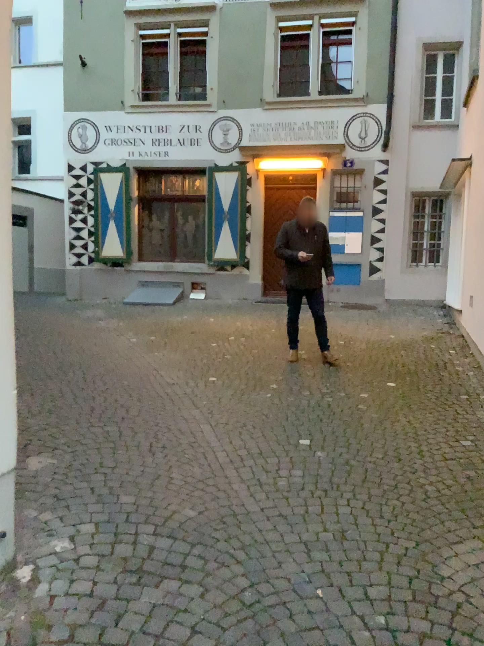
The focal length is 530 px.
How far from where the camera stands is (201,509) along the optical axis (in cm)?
259

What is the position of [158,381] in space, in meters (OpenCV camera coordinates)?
(-0.72, 0.57, 4.71)

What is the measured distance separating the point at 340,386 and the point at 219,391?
41.7 inches

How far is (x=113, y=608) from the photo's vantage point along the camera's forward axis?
1.84 metres

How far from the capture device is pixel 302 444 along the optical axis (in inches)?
136

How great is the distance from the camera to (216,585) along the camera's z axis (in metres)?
2.02

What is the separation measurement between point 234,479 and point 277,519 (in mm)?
468

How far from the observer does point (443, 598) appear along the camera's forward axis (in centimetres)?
201

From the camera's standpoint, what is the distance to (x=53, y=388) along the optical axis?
421 centimetres

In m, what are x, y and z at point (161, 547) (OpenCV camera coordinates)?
(-0.33, 0.96, 2.22)

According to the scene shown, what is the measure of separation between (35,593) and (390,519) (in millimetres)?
1577

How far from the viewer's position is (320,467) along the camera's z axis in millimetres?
3127

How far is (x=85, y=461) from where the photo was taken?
9.75 feet

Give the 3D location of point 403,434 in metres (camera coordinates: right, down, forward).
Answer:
(1.09, 0.79, 3.58)

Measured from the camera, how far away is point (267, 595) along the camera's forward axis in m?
1.99

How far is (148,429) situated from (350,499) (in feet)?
4.81

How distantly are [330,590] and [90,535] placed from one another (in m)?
1.00
